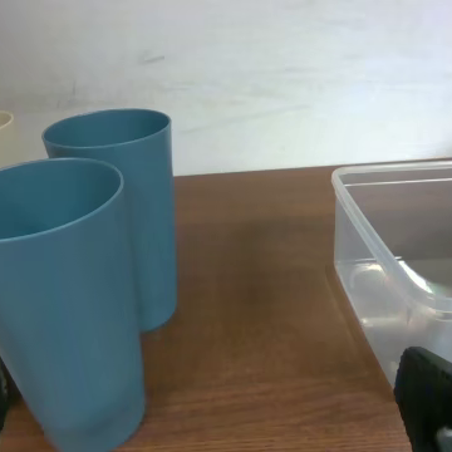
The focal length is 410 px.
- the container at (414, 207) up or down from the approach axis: down
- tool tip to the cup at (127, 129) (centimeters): 27
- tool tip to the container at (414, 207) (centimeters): 35
